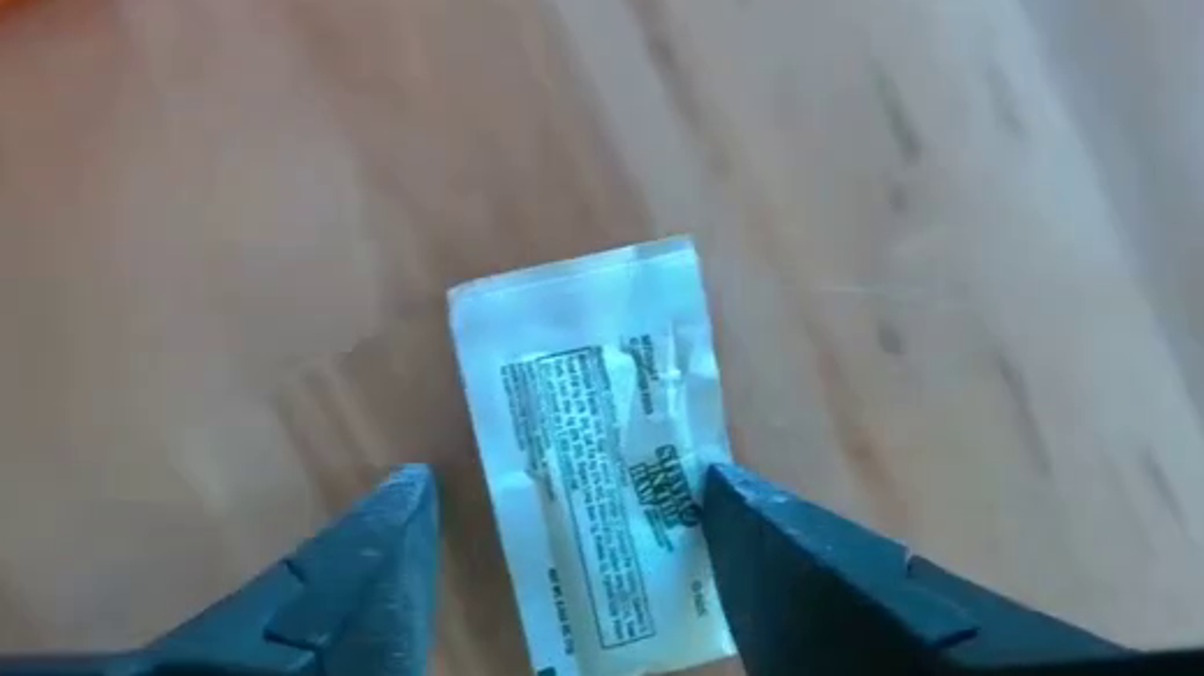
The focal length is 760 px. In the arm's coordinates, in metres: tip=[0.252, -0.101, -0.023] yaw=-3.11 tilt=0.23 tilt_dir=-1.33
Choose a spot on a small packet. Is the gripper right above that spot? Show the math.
Small packet: at (580, 329)
Going straight down, the gripper lands at: (585, 493)
Gap right in the picture ≈ -0.002 m
Gap up in the picture ≈ 0.024 m
Picture right, in the arm's axes = (cos(yaw), sin(yaw)) = (cos(-3.11), sin(-3.11)) = (-1.000, -0.032)
Picture up, in the arm's axes = (-sin(yaw), cos(yaw)) = (0.032, -1.000)
Move = gap right × picture right + gap up × picture up = -0.002 × (-1.000, -0.032) + 0.024 × (0.032, -1.000) = (0.003, -0.024) m
Target = tip + move = (0.252, -0.101) + (0.003, -0.024) = (0.255, -0.125) m
Distance to move = √(0.003² + (-0.024)²) = 0.024 m
Lined up (within 0.02 m)? 0.024 ≥ 0.02, so no
